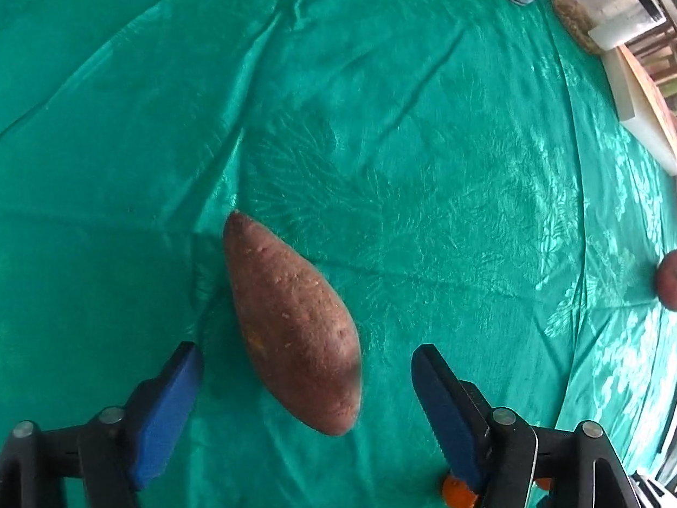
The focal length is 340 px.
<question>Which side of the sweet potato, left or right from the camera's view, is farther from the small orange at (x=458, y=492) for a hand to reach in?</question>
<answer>left</answer>
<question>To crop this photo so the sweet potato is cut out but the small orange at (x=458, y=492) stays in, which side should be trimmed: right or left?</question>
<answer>left</answer>
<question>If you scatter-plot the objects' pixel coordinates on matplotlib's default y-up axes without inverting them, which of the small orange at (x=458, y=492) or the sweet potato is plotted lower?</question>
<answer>the sweet potato</answer>
